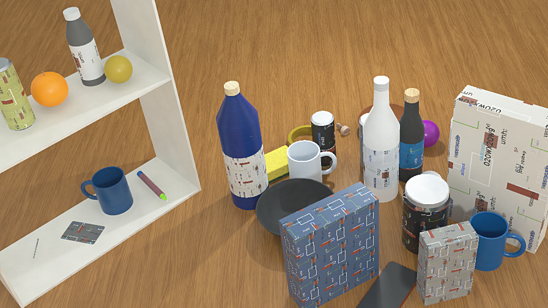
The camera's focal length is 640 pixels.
| camera range to pixel 415,103 | 1.34 metres |
| measured depth of pixel 147,188 | 1.53 metres |
| Euclidean the ball at 118,69–the can at 14,98 | 0.20 metres |
| closer to camera (the can at 14,98 vs pixel 0,233) | The can at 14,98 |
| nearest pick (pixel 265,128, the ball at 118,69) | The ball at 118,69 |
| pixel 262,197 minus pixel 348,244 depth | 0.24 metres |
| the card at 82,232 distance from lens | 1.44 metres |
